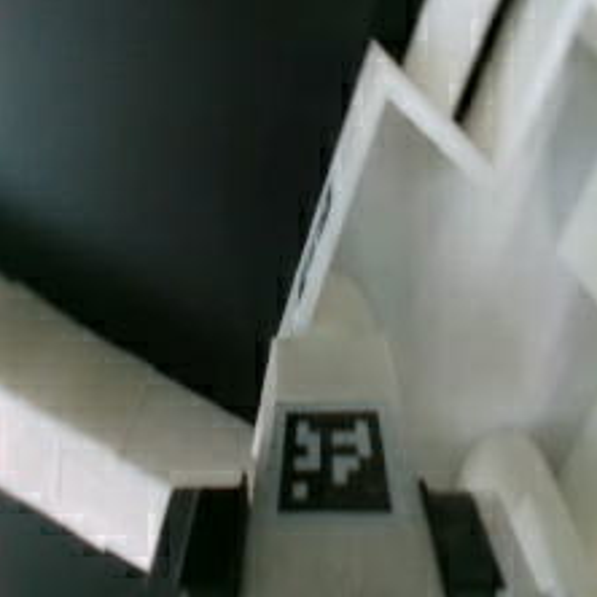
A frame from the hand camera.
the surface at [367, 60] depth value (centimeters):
12.3
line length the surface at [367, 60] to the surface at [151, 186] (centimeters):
7.3
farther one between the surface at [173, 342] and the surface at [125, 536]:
surface at [173, 342]
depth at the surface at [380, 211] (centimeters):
13.5
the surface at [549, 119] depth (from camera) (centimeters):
12.6
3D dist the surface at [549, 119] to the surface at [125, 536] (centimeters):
14.7
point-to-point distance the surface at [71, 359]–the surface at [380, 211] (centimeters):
10.7
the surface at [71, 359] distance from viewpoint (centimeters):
14.4
